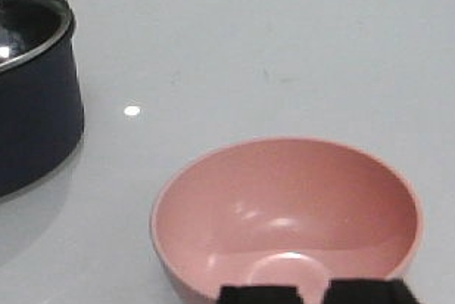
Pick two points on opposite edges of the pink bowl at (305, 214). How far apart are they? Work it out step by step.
Actual span ~ 13.3 cm
Opposite edges: (150, 226), (420, 230)
Span in pixels = sqrt((420 - 150)**2 + (230 - 226)**2) = 270 px
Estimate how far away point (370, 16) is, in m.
0.71
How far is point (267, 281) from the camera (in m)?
0.39
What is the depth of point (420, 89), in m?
0.59
